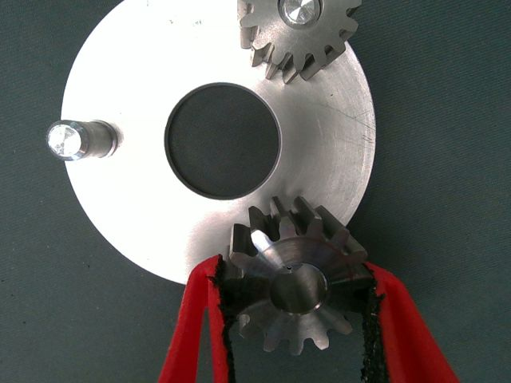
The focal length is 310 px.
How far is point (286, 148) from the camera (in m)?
0.135
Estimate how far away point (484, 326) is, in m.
0.168
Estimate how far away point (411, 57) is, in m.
0.139
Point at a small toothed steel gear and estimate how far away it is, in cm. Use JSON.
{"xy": [295, 279], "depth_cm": 8.6}
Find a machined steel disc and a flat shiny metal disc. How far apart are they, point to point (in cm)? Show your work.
Machined steel disc: pixel (144, 215), depth ≈ 13.5 cm
Flat shiny metal disc: pixel (120, 207), depth ≈ 13.4 cm
Difference in the image plane ≈ 1.1 cm
Depth difference = 13.5 - 13.4 = 0.1 cm
Distance = √(difference in the image plane² + depth difference²) = √(1.1² + 0.1²) = 1.1 cm
